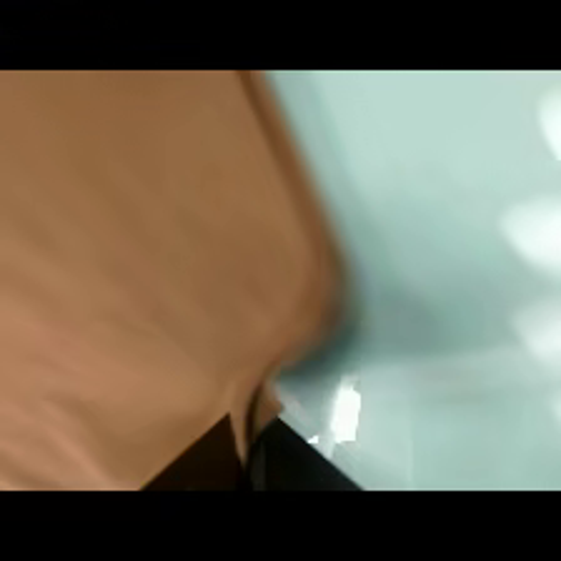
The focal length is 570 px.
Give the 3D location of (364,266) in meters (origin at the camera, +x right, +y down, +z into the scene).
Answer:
(0.032, -0.012, 0.150)

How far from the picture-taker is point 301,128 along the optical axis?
139mm

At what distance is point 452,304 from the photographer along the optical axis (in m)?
0.144

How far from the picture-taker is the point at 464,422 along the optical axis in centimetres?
16.2

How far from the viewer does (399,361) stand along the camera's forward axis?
0.161m

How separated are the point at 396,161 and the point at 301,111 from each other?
26 mm

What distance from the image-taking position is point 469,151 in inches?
4.85

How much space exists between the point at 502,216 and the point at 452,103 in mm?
27

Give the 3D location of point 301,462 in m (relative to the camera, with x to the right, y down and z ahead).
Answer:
(0.015, 0.039, 0.147)

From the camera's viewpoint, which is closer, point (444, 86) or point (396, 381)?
point (444, 86)

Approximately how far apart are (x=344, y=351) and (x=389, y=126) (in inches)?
2.61

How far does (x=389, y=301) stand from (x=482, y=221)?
32 millimetres

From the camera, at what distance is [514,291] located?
0.442 feet

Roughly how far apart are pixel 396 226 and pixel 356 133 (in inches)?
0.96

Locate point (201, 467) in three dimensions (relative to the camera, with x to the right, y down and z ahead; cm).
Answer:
(-1.0, 3.9, 14.3)

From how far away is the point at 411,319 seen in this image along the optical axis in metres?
0.152

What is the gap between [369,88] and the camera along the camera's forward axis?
126 millimetres

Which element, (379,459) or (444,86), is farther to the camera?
(379,459)

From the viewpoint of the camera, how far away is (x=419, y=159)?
12.9 cm

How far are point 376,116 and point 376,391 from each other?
80 mm
